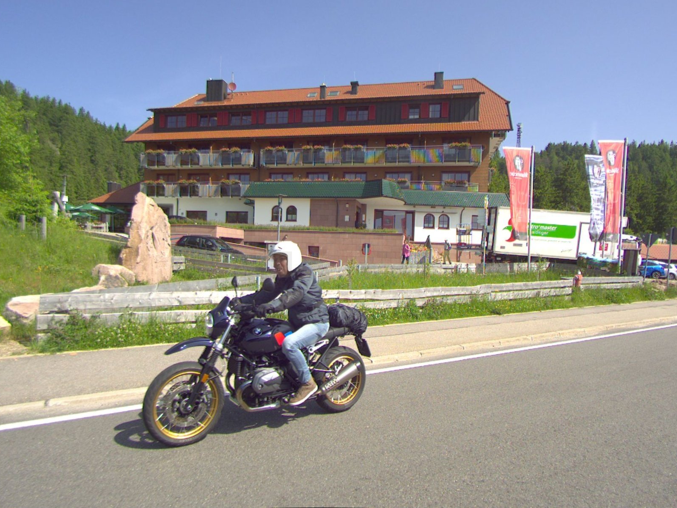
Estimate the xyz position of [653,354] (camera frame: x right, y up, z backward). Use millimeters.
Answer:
(5206, -1593, -7102)

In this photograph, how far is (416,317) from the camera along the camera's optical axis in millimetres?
9419

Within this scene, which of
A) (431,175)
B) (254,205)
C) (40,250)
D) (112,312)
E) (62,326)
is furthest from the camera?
(431,175)

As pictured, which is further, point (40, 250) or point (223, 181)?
point (223, 181)

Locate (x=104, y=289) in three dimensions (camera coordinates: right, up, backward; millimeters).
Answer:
(-3884, -563, -6744)

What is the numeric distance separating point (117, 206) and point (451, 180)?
3651 cm

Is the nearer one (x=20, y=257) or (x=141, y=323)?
(x=141, y=323)

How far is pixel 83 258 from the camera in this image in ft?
34.4

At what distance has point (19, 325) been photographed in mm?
6371

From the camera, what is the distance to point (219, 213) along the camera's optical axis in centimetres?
4169

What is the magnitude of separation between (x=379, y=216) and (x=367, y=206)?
1356 mm

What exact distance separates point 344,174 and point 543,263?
22875 mm

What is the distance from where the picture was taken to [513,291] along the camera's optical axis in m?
11.9

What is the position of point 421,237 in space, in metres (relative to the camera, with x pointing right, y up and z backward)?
(7.04, 1.35, -35.81)

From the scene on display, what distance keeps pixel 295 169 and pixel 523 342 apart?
3444 centimetres

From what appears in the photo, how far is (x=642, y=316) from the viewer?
11.4 m

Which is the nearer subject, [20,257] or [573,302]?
[20,257]

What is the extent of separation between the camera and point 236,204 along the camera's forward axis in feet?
136

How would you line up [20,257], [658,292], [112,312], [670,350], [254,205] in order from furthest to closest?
[254,205] → [658,292] → [20,257] → [670,350] → [112,312]

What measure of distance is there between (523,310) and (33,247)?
1245 cm

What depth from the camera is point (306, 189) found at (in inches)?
1280

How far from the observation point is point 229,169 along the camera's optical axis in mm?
41439

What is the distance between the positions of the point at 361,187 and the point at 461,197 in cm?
922
